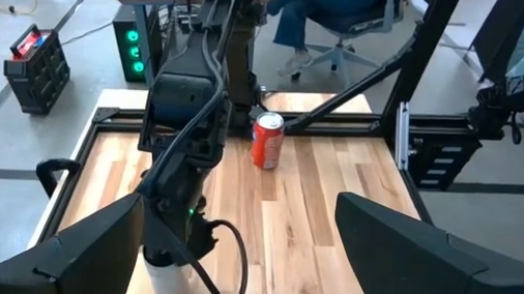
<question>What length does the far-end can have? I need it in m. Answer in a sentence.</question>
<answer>At full length, the far-end can measures close to 0.127 m.</answer>
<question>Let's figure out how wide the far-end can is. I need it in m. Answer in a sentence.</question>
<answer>The far-end can is roughly 0.061 m across.</answer>
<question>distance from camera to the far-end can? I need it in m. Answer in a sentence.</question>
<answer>From the lens, the far-end can is about 0.694 m away.</answer>
